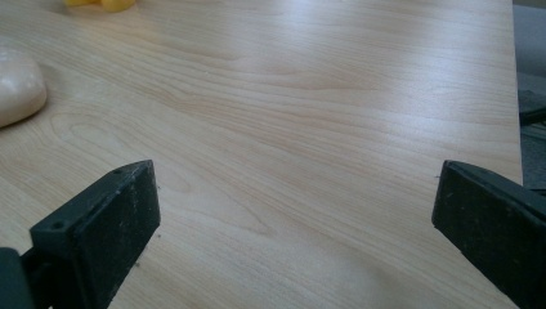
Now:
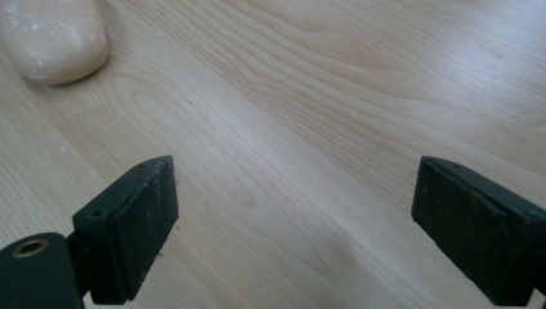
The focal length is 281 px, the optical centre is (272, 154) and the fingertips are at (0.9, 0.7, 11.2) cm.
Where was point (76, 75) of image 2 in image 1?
[11, 116]
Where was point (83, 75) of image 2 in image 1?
[19, 117]
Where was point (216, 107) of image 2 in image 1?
[153, 123]
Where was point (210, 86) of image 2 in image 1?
[146, 109]
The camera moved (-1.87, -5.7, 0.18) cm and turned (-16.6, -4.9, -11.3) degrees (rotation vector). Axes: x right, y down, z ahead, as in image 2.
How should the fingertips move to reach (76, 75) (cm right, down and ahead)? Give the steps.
Same point in image 1: (11, 116)
Lens distortion: small
Without the rotation = (11, 116) rotated by (16.6, 4.9, 11.3) degrees = (48, -18)
Shift in y = -18 - 75 = -93 px
Pixels from centre = -18 - 154 = -172 px
Depth = (focal length * move down - pixels from centre * move ahead) / shift = (281 * (-5.7) - (-172) * 0.18) / (-93) = (-1601.7 - (-30.96)) / (-93) = -1570.74 / (-93) = 16.9 cm
Right of the camera = (x - centre x) * depth / focal length = (76 - 272) * 16.9 / 281 = -11.8 cm
Down from the camera = (y - centre y) * depth / focal length = (75 - 154) * 16.9 / 281 = -4.8 cm
From the fingertips = (right, down, depth) - fingertips = (-11.8, -4.8, 16.9) - (0.9, 0.7, 11.2) = (-12.7, -5.5, 5.7) cm
Between the fingers? no
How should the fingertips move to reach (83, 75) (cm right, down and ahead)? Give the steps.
Same point in image 1: (19, 117)
Lens distortion: small
Without the rotation = (19, 117) rotated by (16.6, 4.9, 11.3) degrees = (56, -16)
Shift in y = -16 - 75 = -91 px
Pixels from centre = -16 - 154 = -170 px
Depth = (focal length * move down - pixels from centre * move ahead) / shift = (281 * (-5.7) - (-170) * 0.18) / (-91) = (-1601.7 - (-30.6)) / (-91) = -1571.1 / (-91) = 17.3 cm
Right of the camera: about -11.8 cm
Down from the camera: about -4.9 cm
From the fingertips = (right, down, depth) - fingertips = (-11.8, -4.9, 17.3) - (0.9, 0.7, 11.2) = (-12.7, -5.6, 6.1) cm
Between the fingers? no
